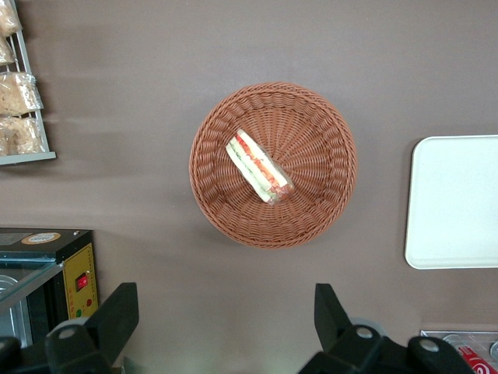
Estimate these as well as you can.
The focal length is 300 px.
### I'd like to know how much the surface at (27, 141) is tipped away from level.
Around 7 degrees.

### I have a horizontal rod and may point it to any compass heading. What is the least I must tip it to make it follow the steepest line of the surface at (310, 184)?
Around 2 degrees.

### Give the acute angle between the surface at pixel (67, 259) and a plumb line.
Around 2 degrees.

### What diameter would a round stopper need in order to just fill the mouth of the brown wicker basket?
Around 27.5 cm.

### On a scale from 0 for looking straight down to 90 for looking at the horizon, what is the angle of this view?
Around 11 degrees.

